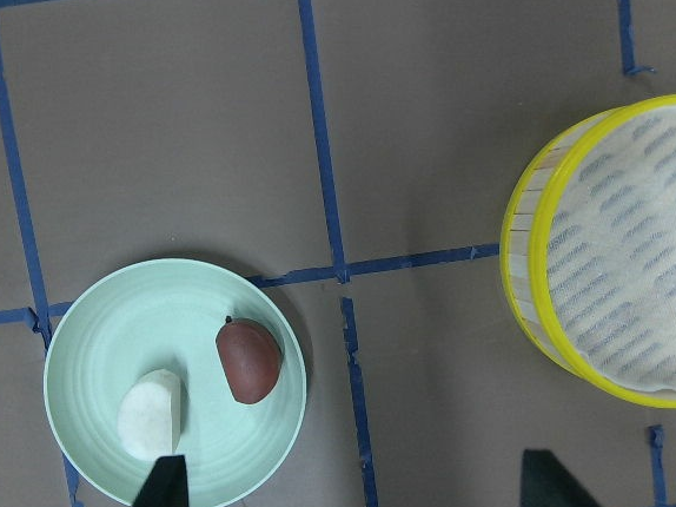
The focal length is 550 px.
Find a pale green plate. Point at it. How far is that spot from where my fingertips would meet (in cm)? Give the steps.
Where the fingertips would meet: pixel (350, 468), depth: about 16.0 cm
Pale green plate: pixel (154, 316), depth: about 43.8 cm
Ahead = object depth - fingertip depth = 43.8 - 16.0 = 27.8 cm
Right of the fingertips: about -13.5 cm
Down from the fingertips: about -2.2 cm
Straight-line distance = sqrt(ahead^2 + right^2 + down^2) = sqrt(27.8^2 + (-13.5)^2 + (-2.2)^2) = 31.0 cm
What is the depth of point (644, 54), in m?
0.428
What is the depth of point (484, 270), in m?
0.441
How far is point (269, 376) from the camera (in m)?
0.406
